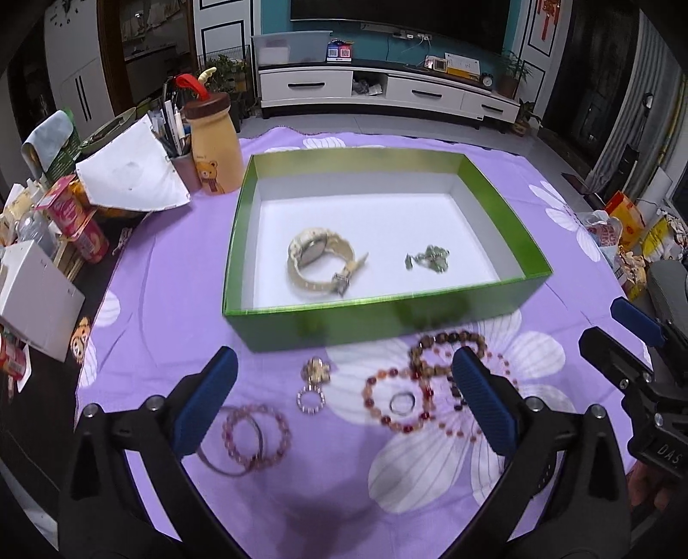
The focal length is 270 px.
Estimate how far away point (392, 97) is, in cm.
150.9
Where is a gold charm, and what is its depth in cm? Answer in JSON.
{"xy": [316, 369], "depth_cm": 19.5}
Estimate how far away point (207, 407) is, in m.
0.075
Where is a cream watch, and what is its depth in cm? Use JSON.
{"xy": [320, 262], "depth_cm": 27.1}
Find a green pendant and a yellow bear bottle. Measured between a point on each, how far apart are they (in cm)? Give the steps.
Green pendant: at (427, 260), depth ≈ 27.5 cm
Yellow bear bottle: at (214, 145), depth ≈ 28.3 cm
Offset across the image ≈ 29.6 cm
Depth offset = 28.3 − 27.5 = 0.8 cm
Straight-line distance = √(offset across the image² + depth offset²) = √(29.6² + 0.8²) = 29.6 cm
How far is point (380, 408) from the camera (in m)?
0.189
